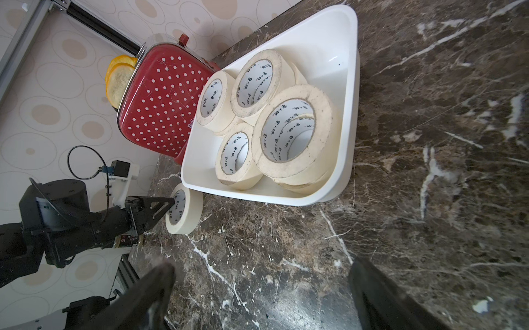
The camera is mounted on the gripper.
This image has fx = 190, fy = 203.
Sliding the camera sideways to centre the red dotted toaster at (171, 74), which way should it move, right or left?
left
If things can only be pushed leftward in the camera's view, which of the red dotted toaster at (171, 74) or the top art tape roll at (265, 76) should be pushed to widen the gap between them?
the red dotted toaster
